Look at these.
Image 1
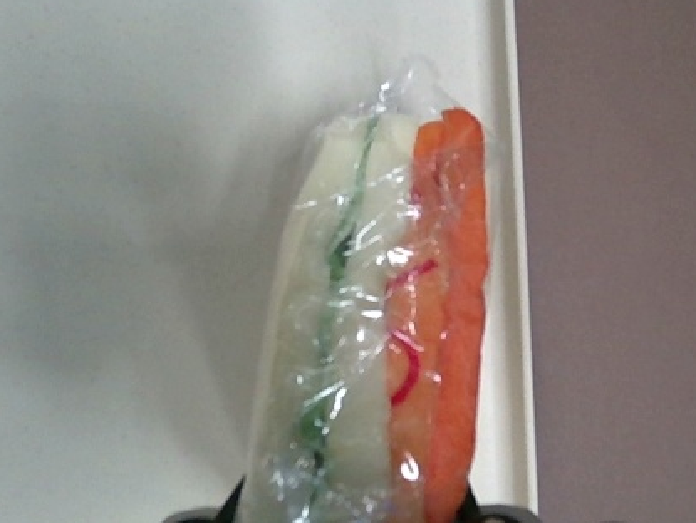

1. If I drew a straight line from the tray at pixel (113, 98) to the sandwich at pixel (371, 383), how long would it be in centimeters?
A straight line from the tray at pixel (113, 98) to the sandwich at pixel (371, 383) would be 13.3cm long.
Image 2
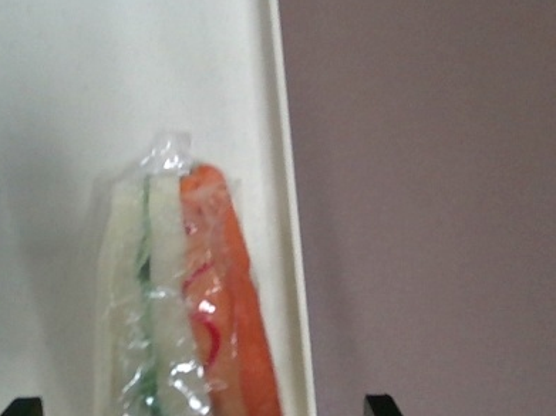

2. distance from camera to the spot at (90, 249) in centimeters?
Measured from the camera, the spot at (90, 249) is 20.1cm away.
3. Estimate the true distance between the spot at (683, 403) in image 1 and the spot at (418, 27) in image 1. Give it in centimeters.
From the spot at (683, 403) in image 1 to the spot at (418, 27) in image 1 it is 17.2cm.
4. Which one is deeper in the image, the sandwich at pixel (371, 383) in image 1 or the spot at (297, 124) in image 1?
Looking at the spot at (297, 124) in image 1 and the sandwich at pixel (371, 383) in image 1, the one further back is the spot at (297, 124) in image 1.
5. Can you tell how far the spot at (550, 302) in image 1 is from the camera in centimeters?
The distance between the camera and the spot at (550, 302) in image 1 comes out to 23.0cm.
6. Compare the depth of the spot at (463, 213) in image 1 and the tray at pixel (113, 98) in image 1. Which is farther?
Between the tray at pixel (113, 98) in image 1 and the spot at (463, 213) in image 1, the one that lies farther from the camera is the tray at pixel (113, 98) in image 1.
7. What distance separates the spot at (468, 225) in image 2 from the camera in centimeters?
Looking through the camera, the spot at (468, 225) in image 2 is about 25.1cm away.
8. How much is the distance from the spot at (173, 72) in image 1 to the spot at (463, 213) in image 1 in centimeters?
Measured in 3D, the distance from the spot at (173, 72) in image 1 to the spot at (463, 213) in image 1 is 11.7cm.
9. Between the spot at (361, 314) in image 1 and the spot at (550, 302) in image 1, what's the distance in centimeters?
The spot at (550, 302) in image 1 lies at a distance from the spot at (361, 314) in image 1 of about 12.0cm.
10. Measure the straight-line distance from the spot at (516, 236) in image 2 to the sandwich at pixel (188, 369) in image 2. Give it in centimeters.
The estimated distance from the sandwich at pixel (188, 369) in image 2 to the spot at (516, 236) in image 2 is 17.9cm.
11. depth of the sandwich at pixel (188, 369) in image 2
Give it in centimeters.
The image puts the sandwich at pixel (188, 369) in image 2 at a depth of 14.2cm.
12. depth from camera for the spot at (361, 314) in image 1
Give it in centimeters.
Seen from the camera, the spot at (361, 314) in image 1 lies at a depth of 13.4cm.
